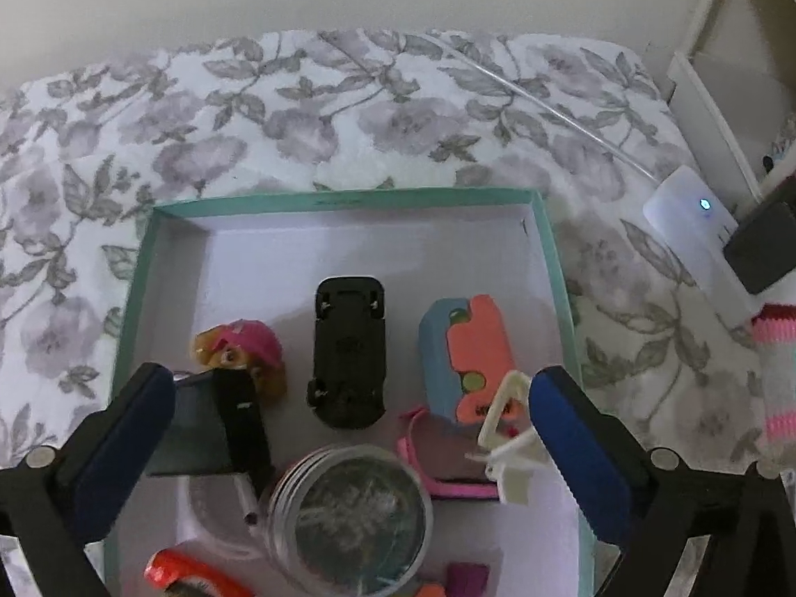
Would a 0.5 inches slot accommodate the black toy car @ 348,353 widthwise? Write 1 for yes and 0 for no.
0
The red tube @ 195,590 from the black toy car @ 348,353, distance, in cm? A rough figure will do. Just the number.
14
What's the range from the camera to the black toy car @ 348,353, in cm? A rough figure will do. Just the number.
19
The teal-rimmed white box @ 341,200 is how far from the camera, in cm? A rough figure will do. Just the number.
24
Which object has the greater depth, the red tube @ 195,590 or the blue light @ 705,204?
blue light
